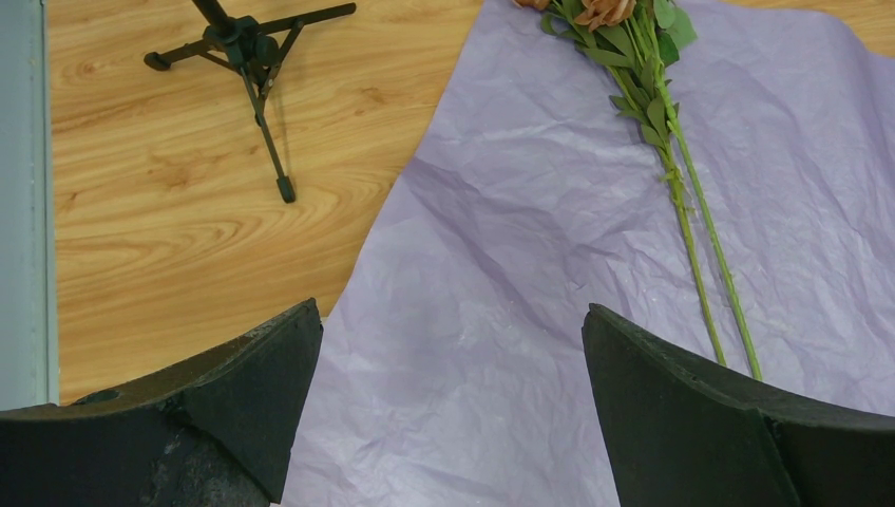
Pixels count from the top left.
hey, is the gripper to the right of the leafy peach rose branch located at column 632, row 34 right now?
(a) Yes (b) No
-> b
Does 60cm of forward motion undershoot the leafy peach rose branch located at column 632, row 34, in terms of where the gripper's fingertips end up?
(a) No (b) Yes
-> a
